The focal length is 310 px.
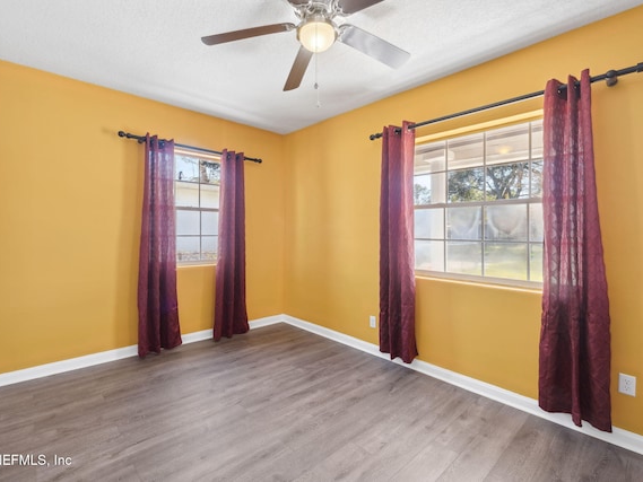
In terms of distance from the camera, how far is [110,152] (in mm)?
2948

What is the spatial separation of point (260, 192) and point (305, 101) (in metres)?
1.40

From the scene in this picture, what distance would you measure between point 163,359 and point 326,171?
278 centimetres

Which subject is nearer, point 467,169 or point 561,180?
point 561,180

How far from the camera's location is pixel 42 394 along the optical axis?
232 centimetres

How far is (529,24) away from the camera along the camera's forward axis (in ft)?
6.89

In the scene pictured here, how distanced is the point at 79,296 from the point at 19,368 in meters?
0.70

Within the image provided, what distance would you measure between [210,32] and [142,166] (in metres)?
1.66

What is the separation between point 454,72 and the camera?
272cm

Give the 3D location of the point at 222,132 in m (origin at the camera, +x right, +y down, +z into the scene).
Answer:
(-1.25, -1.36, 3.78)

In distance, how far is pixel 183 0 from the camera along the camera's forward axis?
181 centimetres

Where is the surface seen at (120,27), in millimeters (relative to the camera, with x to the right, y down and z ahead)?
(-1381, -1464, 2042)

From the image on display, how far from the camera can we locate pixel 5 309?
2429mm

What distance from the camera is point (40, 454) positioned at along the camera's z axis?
171 cm

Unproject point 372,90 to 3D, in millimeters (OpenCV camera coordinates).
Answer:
(500, -1499, 3081)

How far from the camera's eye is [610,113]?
2023 millimetres

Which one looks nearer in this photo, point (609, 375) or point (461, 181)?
point (609, 375)

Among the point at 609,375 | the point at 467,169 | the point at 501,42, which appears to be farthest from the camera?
the point at 467,169

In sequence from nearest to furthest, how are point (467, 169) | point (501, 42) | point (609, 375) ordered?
point (609, 375) → point (501, 42) → point (467, 169)

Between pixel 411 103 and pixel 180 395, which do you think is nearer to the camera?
pixel 180 395

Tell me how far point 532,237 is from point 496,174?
583 mm

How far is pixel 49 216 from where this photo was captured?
2.62m

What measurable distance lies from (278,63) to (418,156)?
1569 mm
